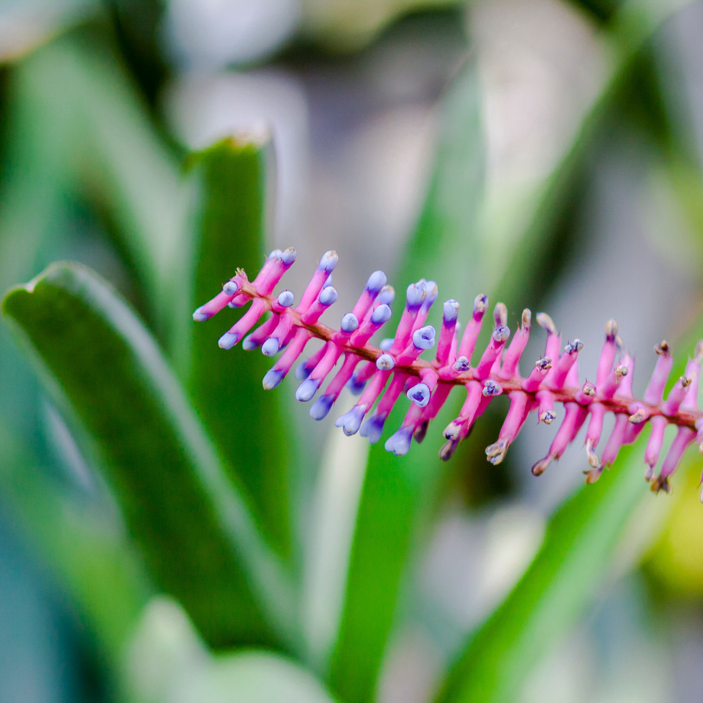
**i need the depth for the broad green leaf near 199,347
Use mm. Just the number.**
396

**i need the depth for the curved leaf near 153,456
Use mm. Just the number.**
350

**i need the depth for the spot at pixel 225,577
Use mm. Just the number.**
378

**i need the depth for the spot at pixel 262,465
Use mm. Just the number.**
431

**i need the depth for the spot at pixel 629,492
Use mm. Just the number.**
401

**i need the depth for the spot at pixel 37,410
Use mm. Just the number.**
592

